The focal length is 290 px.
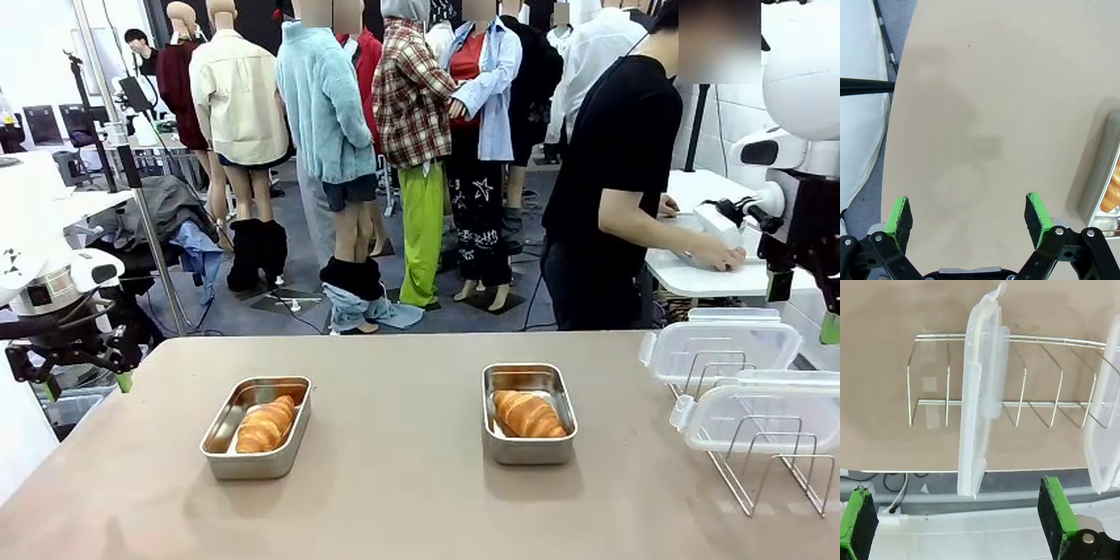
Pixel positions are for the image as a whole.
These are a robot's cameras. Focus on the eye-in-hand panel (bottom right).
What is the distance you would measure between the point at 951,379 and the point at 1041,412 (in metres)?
0.134

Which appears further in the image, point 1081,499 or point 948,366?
point 1081,499

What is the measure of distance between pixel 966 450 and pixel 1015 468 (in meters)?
0.234

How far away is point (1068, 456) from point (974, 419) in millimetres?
278

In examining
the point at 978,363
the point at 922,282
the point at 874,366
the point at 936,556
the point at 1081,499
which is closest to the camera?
the point at 978,363

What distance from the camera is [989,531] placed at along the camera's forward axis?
155.4 cm

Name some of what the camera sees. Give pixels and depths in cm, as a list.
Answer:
- rack (1028, 381): 38.5 cm

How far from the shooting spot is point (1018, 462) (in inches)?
17.57

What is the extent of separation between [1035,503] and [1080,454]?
1.363m

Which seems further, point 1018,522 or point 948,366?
point 1018,522

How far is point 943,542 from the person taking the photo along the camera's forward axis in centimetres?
147.2

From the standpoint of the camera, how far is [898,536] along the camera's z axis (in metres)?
1.483

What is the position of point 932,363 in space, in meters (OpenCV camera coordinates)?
(-0.059, -0.071, 0.360)

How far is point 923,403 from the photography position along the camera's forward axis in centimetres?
38.3

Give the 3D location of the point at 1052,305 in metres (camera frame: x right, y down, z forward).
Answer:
(0.091, -0.143, 0.338)

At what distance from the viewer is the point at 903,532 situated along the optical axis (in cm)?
150.4

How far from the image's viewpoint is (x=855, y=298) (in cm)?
31.0

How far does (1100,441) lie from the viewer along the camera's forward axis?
33.4cm
